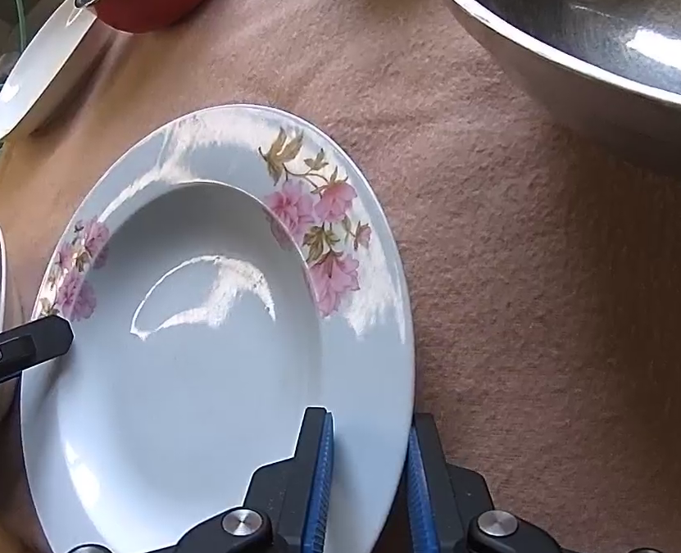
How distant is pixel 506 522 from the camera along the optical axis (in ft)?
0.245

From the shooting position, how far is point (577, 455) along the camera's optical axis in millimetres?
114

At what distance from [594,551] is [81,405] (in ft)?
0.675

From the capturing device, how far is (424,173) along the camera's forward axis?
0.522 feet

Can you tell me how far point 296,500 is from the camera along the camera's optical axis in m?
0.086

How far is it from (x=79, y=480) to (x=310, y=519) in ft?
0.509

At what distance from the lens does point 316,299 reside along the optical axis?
5.53 inches

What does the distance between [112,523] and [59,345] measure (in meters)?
0.082

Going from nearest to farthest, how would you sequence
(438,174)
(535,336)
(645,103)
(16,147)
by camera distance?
(645,103) → (535,336) → (438,174) → (16,147)

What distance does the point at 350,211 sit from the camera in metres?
0.138

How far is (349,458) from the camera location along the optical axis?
119mm

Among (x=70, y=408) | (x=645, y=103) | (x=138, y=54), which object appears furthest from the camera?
(x=138, y=54)

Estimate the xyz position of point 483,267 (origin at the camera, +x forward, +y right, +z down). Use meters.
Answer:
(0.142, 0.041, -0.003)

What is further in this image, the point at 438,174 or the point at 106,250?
the point at 106,250

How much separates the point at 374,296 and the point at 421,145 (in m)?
0.064

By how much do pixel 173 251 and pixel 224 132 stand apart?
54mm

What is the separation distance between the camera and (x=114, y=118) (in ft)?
0.926

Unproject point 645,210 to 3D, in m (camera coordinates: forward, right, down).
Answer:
(0.122, 0.084, -0.019)

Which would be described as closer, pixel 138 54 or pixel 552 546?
pixel 552 546

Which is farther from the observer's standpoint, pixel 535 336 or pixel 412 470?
pixel 535 336

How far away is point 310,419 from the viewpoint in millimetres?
114

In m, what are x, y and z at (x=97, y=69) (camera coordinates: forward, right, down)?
(0.327, -0.182, -0.157)

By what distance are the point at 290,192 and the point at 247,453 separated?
8.6cm
